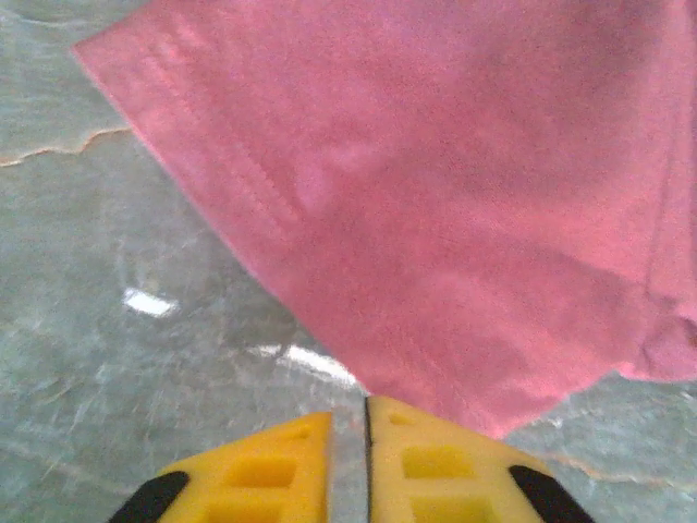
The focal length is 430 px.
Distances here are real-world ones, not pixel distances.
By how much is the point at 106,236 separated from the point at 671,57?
0.174 metres

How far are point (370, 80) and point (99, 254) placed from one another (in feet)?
0.301

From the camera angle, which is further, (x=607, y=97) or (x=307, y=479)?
(x=607, y=97)

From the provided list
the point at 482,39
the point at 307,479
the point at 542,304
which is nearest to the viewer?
the point at 307,479

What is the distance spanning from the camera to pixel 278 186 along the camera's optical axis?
0.405 ft

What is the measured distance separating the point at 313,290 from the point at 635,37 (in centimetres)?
12.0

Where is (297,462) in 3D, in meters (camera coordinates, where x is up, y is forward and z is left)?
(-0.031, 0.066, 0.007)

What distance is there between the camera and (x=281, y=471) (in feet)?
0.221

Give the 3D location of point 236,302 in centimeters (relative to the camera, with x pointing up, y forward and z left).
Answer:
(-1.2, 13.0, 3.2)

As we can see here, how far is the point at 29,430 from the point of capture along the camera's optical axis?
132 millimetres

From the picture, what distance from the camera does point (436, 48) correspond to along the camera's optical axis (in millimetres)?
120

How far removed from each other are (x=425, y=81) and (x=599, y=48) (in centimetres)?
5.2

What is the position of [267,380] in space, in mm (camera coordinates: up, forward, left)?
(-38, 137, 24)

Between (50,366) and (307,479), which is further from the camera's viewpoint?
(50,366)

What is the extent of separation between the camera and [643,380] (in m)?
0.152

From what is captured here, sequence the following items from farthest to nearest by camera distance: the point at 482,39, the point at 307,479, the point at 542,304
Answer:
the point at 542,304
the point at 482,39
the point at 307,479

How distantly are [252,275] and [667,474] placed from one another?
0.174m

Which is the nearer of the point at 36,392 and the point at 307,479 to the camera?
the point at 307,479

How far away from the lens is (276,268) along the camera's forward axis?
0.422ft

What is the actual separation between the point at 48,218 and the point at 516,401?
15.8 centimetres

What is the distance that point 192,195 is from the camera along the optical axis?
0.398 ft

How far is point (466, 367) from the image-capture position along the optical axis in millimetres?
143

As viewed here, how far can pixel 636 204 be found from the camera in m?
0.137
